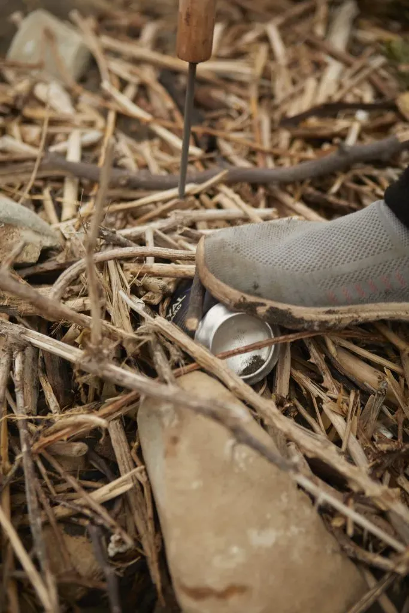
Measured point to point, the crushed aluminum can @ (x=229, y=334) and the broken reed stalk @ (x=93, y=247) are 15.0cm apart.
The distance from the camera to the broken reed stalk @ (x=93, y=247) is 43.5cm.
